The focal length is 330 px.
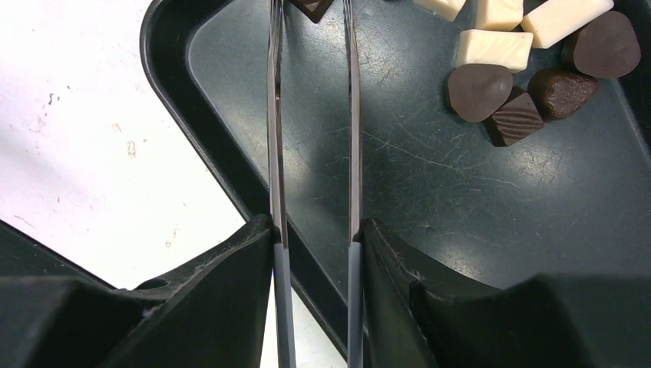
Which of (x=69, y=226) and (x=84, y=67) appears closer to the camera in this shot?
(x=84, y=67)

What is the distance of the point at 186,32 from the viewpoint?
0.652 feet

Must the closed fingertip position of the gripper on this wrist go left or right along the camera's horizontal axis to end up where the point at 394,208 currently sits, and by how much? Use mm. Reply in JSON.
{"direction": "right", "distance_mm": 50}

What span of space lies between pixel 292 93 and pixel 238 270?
0.137 metres

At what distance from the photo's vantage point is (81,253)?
0.251m

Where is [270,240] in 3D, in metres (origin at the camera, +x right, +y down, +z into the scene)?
(-0.021, 0.022, 0.132)

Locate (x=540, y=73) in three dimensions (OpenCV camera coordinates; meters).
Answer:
(0.124, -0.063, 0.187)

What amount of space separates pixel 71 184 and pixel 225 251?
8.13 inches

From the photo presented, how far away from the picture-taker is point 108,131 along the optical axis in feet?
0.735

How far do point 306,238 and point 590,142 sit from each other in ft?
0.608

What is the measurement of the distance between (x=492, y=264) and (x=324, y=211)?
4.64 inches

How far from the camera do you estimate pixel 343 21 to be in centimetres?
19.3

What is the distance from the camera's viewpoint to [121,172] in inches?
9.09

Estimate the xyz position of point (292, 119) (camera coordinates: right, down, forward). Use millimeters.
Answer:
(-19, -40, 210)

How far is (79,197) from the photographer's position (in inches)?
9.40

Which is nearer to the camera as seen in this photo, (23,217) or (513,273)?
(513,273)

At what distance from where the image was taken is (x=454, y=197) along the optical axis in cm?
21.3

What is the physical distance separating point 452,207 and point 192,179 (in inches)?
6.87

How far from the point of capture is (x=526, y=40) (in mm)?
174

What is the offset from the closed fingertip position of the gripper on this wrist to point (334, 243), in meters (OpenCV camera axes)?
(0.011, 0.023, 0.079)

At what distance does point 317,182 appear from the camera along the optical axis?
21.9 cm

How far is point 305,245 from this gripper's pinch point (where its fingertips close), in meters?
0.085

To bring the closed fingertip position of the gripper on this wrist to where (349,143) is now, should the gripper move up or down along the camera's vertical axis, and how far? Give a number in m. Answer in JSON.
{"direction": "up", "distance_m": 0.043}

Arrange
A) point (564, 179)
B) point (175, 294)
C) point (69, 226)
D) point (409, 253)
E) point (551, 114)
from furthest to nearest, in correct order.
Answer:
point (69, 226)
point (564, 179)
point (551, 114)
point (409, 253)
point (175, 294)

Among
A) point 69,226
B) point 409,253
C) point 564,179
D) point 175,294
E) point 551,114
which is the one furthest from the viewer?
point 69,226

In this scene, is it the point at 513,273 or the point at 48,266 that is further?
the point at 48,266

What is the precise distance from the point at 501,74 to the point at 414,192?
0.271ft
